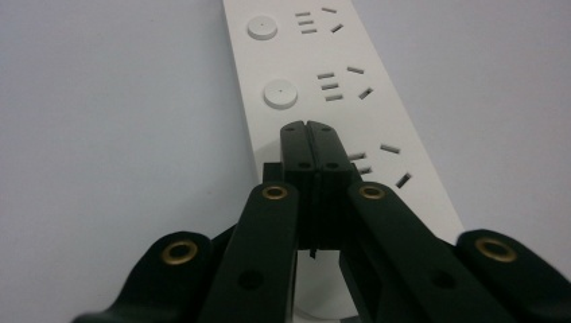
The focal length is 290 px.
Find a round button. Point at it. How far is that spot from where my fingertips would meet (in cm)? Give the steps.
Where the fingertips would meet: at (298, 148), depth: about 10.8 cm
Round button: at (280, 93), depth: about 12.8 cm
Forward = object depth - fingertip depth = 12.8 - 10.8 = 2.0 cm
Right of the fingertips: about -0.7 cm
Down from the fingertips: about -2.5 cm
Straight-line distance = sqrt(forward^2 + right^2 + down^2) = sqrt(2.0^2 + (-0.7)^2 + (-2.5)^2) = 3.3 cm
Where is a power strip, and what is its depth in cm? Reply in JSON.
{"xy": [337, 94], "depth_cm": 13.0}
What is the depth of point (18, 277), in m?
0.12
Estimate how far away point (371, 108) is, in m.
0.13
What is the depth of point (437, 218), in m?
0.10
